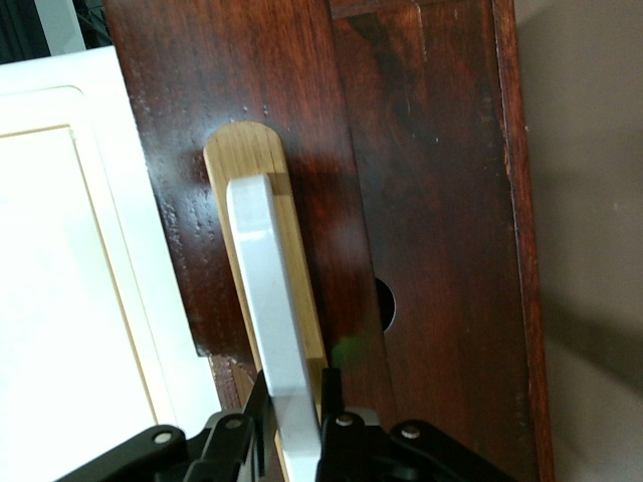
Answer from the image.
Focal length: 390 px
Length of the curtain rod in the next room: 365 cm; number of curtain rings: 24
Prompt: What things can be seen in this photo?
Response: White handle, light wood backing, dark wood furniture, white panel, black gripper, beige wall

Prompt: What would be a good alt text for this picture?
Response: A black gripper reaches around a white handle mounted on a light wood piece against dark wood furniture.

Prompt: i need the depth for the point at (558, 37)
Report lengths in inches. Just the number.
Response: 7.3

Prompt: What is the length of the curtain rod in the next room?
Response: 365 cm

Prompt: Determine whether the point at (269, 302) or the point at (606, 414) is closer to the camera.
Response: point at (269, 302)

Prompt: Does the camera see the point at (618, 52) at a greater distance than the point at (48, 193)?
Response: nope

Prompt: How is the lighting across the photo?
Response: It is uneven, with the left side very bright and the rest fairly dim.

